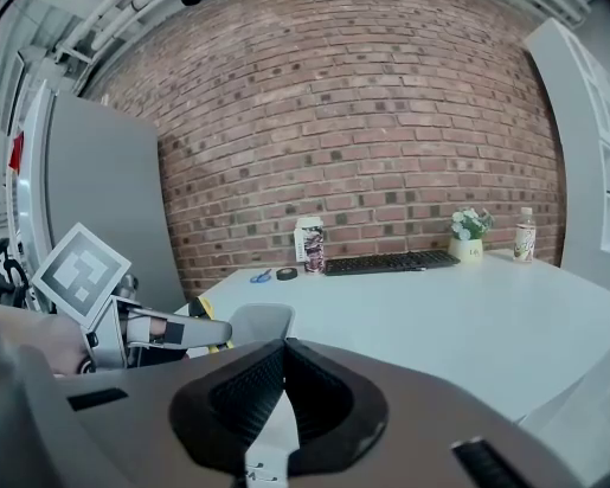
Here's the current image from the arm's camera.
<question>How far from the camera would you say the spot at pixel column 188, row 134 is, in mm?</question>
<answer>650 mm</answer>
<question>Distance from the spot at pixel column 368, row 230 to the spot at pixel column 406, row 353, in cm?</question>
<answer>48 cm</answer>
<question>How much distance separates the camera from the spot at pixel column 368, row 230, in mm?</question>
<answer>653 mm</answer>
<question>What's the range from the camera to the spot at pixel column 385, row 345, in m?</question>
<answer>0.25 m</answer>
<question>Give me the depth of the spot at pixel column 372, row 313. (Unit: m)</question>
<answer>0.34 m</answer>
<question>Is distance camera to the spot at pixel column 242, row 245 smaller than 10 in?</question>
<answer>nope</answer>
